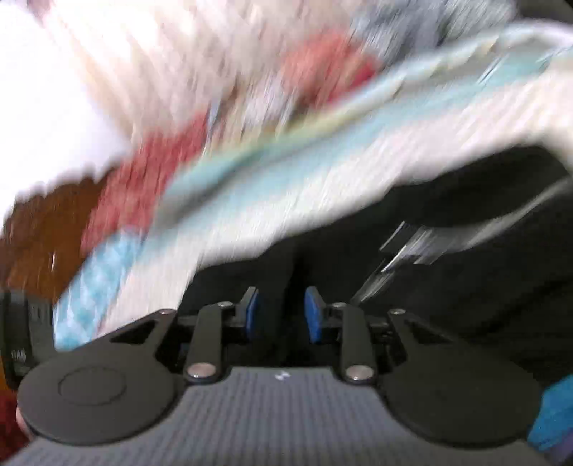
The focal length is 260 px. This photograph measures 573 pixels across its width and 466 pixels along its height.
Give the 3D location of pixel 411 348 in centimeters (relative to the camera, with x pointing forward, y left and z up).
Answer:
(6.2, -3.6, -3.3)

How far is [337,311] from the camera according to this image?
0.299 ft

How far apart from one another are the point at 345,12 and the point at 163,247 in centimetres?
127.7

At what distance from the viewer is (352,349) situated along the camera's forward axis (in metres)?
0.065

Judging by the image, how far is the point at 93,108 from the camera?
1.253 meters

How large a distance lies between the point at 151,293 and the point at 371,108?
0.560 m

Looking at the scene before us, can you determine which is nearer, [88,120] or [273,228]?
[273,228]

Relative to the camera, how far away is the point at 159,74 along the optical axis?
47.63 inches

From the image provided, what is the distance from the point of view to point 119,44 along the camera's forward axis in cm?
106.4

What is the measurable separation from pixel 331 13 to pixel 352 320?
4.545 ft

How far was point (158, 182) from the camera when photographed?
0.989 m

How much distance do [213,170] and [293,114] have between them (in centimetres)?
28.9

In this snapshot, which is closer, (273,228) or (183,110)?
(273,228)

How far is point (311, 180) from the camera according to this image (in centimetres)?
39.7

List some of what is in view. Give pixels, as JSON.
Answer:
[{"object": "metal zipper", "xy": [404, 247]}]

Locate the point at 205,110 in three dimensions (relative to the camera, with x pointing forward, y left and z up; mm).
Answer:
(1020, 321, 505)

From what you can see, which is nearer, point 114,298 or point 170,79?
point 114,298

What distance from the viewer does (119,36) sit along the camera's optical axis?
103.0 cm
